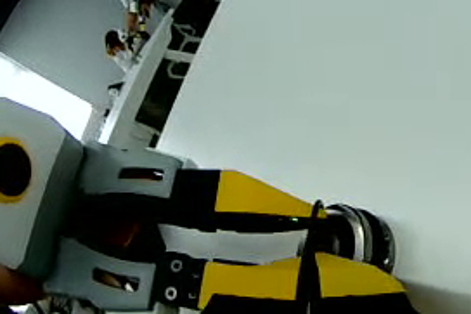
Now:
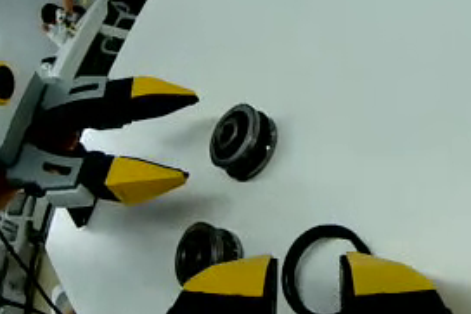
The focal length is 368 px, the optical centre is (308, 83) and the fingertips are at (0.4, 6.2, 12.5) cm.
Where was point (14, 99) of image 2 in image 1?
[34, 190]
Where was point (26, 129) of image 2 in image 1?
[59, 225]
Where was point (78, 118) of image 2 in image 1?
[140, 211]
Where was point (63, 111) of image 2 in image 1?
[114, 200]
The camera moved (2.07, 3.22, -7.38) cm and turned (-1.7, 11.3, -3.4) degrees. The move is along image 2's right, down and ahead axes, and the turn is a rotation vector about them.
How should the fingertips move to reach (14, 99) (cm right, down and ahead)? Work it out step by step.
In image 1: (34, 190)
Lens distortion: noticeable, but triangulation still works here
Without the rotation = (34, 190) rotated by (1.7, -11.3, 3.4) degrees = (-104, 176)
Disparity in x = -104 - 14 = -118 px
Pixels from centre = -104 - 308 = -412 px
Depth = (focal length · move right - pixels from centre · move ahead) / disparity = (368 · 2.07 - (-412) · (-7.38)) / (-118) = (761.76 - 3040.56) / (-118) = -2278.8 / (-118) = 19.3 cm
Right of the camera ≈ -20.2 cm
Down from the camera ≈ 1.1 cm
From the fingertips = (right, down, depth) - fingertips = (-20.2, 1.1, 19.3) - (0.4, 6.2, 12.5) = (-20.6, -5.1, 6.8) cm
Would the fingertips close on that exact spot? no
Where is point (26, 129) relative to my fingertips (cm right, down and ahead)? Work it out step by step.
In image 1: (59, 225)
Lens distortion: noticeable, but triangulation still works here
Without the rotation = (59, 225) rotated by (1.7, -11.3, 3.4) degrees = (-71, 217)
Disparity in x = -71 - 26 = -97 px
Pixels from centre = -71 - 308 = -379 px
Depth = (focal length · move right - pixels from centre · move ahead) / disparity = (368 · 2.07 - (-379) · (-7.38)) / (-97) = (761.76 - 2797.02) / (-97) = -2035.26 / (-97) = 21.0 cm
Right of the camera ≈ -20.6 cm
Down from the camera ≈ 3.3 cm
From the fingertips = (right, down, depth) - fingertips = (-20.6, 3.3, 21.0) - (0.4, 6.2, 12.5) = (-21.0, -2.9, 8.5) cm
Would the fingertips close on that exact spot? no
